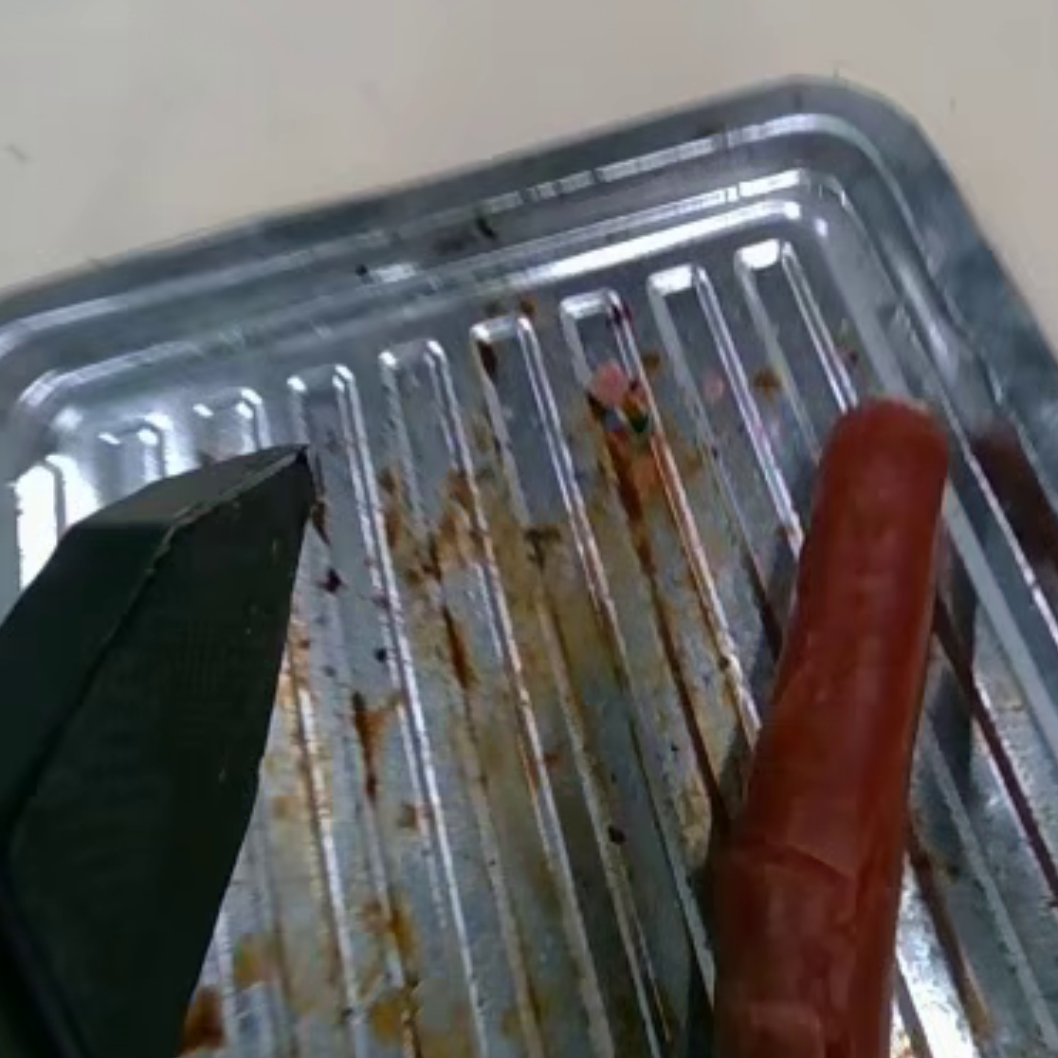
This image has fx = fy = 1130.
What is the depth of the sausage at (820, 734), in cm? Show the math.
True span ≈ 1.7 cm
Edges: (759, 728), (915, 745)
Apparent span = √((915 − 759)² + (745 − 728)²) = 157 px
Depth = focal length × true span / apparent span = 1130 × 1.7 / 157 = 12.2 cm
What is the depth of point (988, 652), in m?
0.139
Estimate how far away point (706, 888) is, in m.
0.130
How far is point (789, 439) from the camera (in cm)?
15.6
